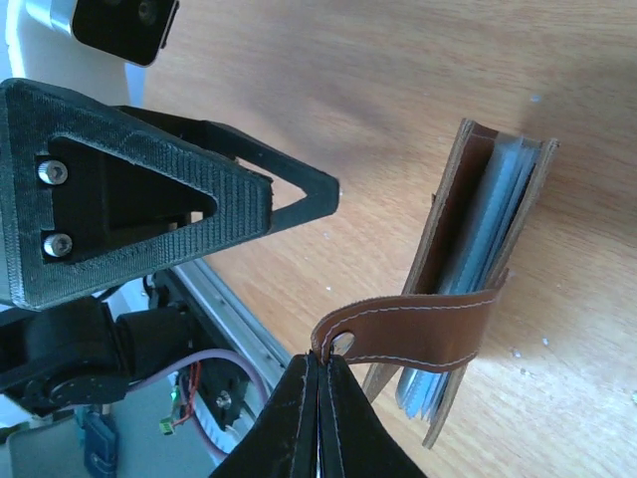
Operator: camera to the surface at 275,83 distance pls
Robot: 28.5 centimeters
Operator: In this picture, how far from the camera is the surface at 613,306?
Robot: 14.1 centimeters
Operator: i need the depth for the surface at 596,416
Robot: 14.6 centimeters
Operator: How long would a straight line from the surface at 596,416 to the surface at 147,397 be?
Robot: 50.3 centimeters
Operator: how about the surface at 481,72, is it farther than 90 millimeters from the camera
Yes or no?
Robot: yes
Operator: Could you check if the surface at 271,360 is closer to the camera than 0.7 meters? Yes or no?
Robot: yes
